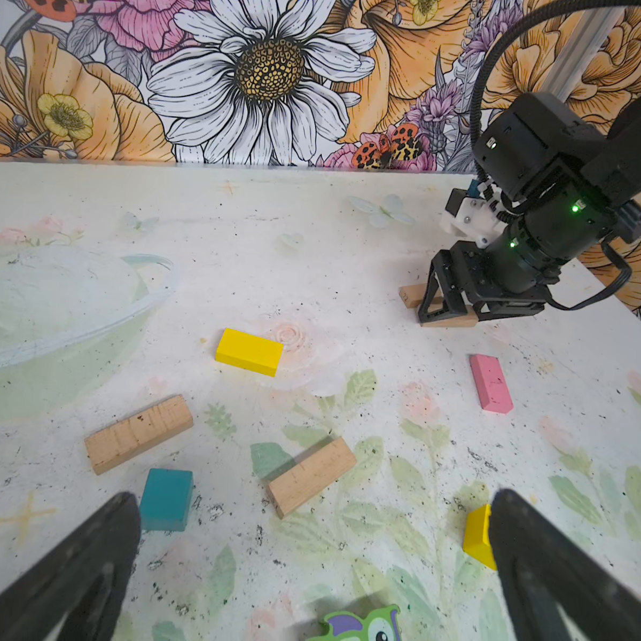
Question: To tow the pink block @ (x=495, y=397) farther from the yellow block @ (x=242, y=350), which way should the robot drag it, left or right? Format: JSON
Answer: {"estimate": "right"}

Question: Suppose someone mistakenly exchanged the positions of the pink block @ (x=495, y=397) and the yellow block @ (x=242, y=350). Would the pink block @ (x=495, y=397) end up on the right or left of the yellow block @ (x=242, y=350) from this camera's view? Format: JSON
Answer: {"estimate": "left"}

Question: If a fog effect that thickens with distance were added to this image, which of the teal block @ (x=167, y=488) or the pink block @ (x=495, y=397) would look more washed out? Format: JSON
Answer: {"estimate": "the pink block"}

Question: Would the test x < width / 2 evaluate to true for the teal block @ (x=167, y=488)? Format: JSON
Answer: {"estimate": "yes"}

